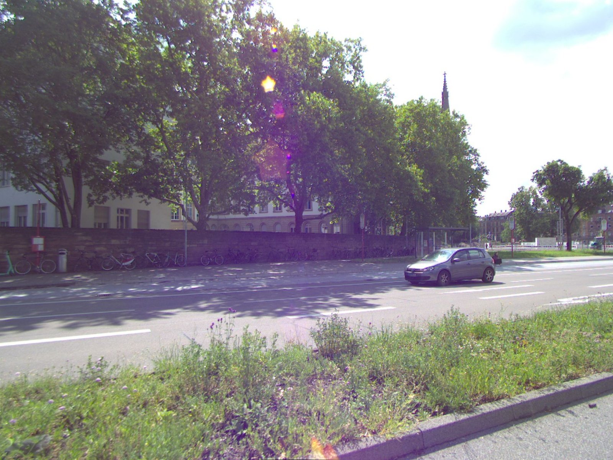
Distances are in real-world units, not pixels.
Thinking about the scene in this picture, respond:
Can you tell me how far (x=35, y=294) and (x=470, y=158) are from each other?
1807 inches

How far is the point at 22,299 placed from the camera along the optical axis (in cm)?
1090

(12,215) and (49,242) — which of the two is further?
(12,215)

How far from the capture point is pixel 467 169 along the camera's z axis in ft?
133

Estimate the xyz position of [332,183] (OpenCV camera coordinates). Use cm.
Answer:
(189, -331, 2802)

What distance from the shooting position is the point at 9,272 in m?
17.2

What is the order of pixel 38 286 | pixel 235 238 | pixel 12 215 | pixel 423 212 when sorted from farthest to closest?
pixel 423 212
pixel 12 215
pixel 235 238
pixel 38 286

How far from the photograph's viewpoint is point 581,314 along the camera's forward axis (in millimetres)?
6587

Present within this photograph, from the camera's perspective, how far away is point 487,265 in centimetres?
1624

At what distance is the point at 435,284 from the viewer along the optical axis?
46.3 ft

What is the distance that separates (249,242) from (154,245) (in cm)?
694

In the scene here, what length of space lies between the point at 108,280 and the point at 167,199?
13.1 metres

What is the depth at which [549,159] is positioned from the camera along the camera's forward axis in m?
46.5

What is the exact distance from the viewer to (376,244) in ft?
131

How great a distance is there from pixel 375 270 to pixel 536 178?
38.0 meters

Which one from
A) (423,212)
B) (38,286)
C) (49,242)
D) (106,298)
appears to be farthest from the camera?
(423,212)

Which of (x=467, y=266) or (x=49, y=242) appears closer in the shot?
(x=467, y=266)

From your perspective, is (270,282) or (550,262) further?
(550,262)

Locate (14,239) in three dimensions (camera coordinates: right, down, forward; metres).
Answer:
(-14.26, 0.45, 18.06)

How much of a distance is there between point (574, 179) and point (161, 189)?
47.2 m

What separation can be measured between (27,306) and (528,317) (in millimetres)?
11371

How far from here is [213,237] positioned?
82.1 ft

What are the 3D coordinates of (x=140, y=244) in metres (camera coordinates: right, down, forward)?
(-9.74, 0.81, 21.83)
